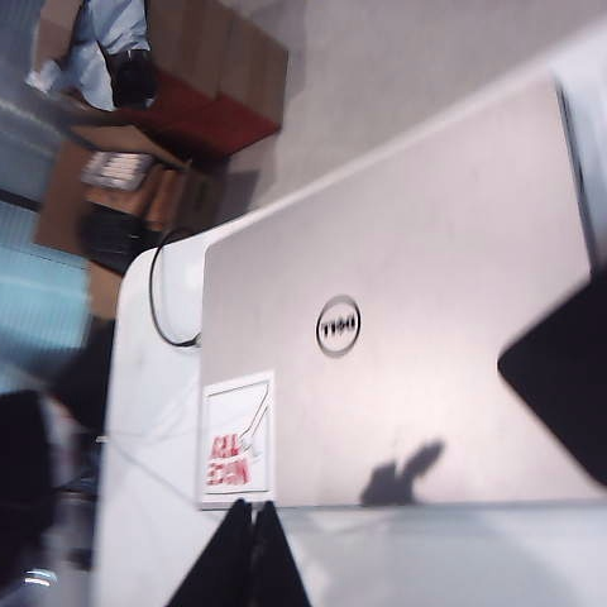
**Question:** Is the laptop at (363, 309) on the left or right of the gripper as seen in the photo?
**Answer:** right

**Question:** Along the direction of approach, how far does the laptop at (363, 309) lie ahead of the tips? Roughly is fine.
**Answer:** 10 inches

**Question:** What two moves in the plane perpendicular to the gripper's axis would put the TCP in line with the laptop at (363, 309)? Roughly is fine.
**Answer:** right by 1 inch, down by 5 inches

